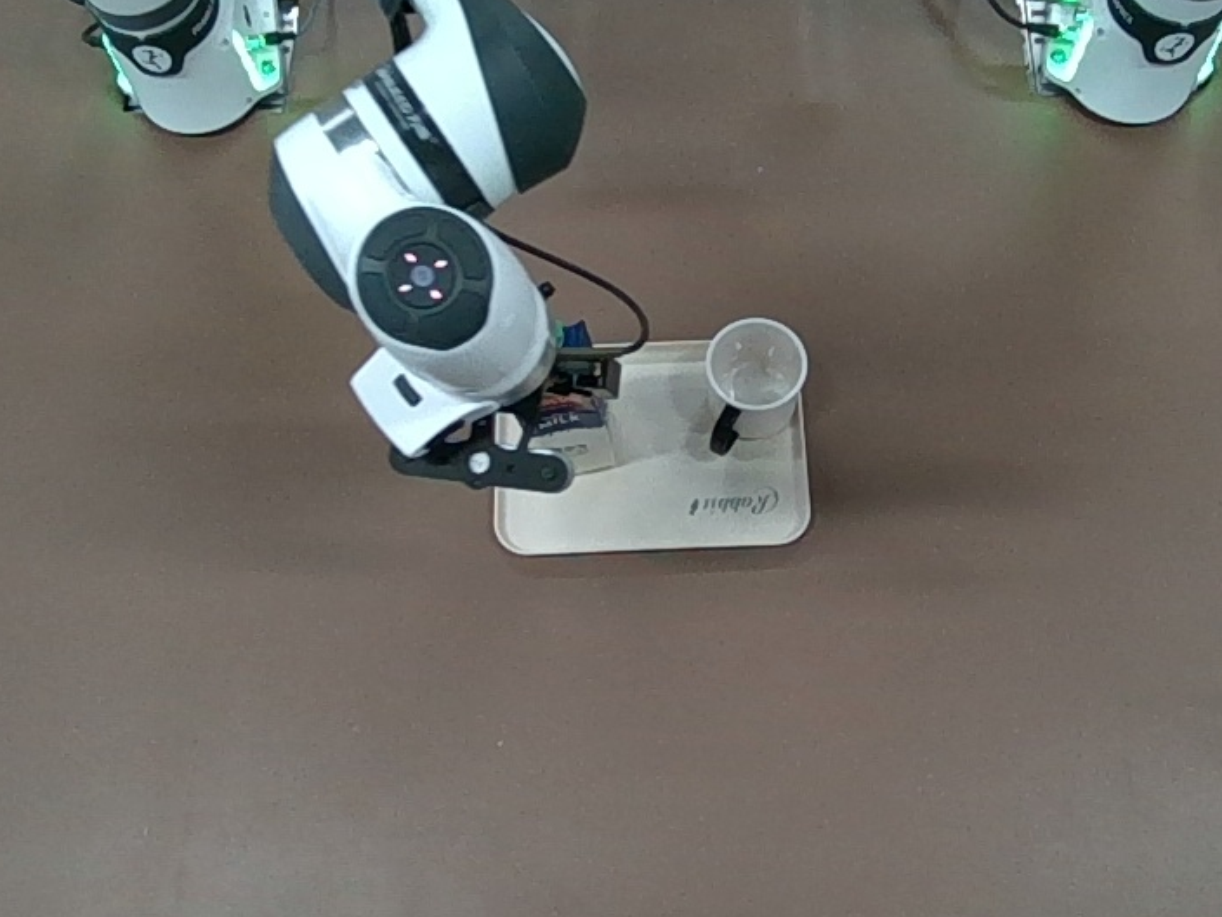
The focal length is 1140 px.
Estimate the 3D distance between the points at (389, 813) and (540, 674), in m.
0.181
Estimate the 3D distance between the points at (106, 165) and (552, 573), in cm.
69.9
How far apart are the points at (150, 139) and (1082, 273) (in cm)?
103.2
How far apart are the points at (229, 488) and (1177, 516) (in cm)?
92.8
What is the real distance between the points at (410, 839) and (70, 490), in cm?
49.6
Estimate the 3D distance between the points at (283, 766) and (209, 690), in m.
0.104
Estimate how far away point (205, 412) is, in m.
1.170
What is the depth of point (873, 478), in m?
1.122
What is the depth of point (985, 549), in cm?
109.7
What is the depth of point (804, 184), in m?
1.242
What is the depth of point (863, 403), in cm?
115.3
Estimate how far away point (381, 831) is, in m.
1.022
